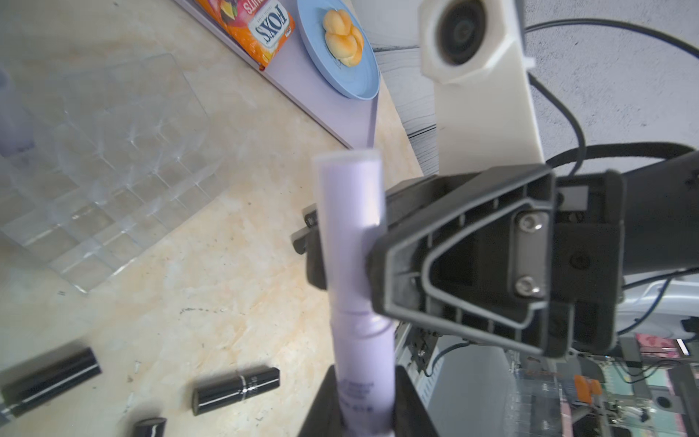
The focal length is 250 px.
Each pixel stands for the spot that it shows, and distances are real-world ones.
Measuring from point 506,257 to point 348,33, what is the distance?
1.614ft

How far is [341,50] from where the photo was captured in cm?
44.7

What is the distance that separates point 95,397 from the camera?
0.575 feet

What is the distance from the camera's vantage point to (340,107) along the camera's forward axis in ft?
1.497

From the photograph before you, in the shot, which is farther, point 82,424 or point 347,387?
point 82,424

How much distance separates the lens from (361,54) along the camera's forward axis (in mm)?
483

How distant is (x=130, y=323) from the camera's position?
198mm

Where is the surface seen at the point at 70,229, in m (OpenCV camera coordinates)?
(-0.204, 0.008, 0.189)

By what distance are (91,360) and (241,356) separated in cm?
11.0

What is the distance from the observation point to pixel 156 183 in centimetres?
23.4

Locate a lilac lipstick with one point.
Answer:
(351, 204)

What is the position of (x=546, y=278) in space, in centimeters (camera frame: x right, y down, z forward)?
(6.7, 1.9, 8.0)

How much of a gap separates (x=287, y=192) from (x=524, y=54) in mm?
284

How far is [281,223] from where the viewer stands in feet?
1.037

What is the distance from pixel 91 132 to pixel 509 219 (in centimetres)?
30.0

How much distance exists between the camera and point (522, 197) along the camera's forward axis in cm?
8.0

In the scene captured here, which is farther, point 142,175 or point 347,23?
point 347,23

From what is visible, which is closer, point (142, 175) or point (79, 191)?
point (79, 191)
